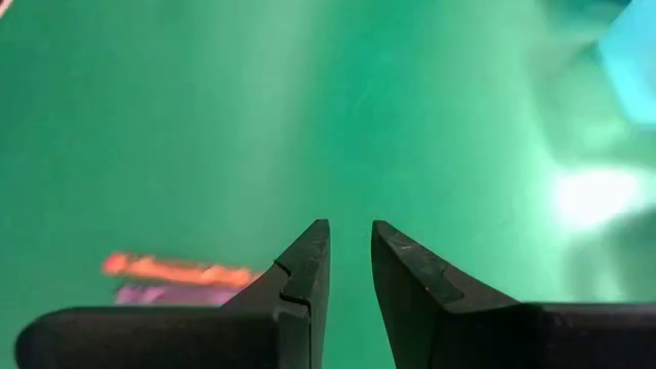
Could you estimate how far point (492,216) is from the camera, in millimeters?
225
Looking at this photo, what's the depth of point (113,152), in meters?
0.193
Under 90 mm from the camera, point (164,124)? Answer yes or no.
no
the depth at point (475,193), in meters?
0.230
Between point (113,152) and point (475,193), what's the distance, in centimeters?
23.2
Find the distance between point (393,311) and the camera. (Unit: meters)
0.086
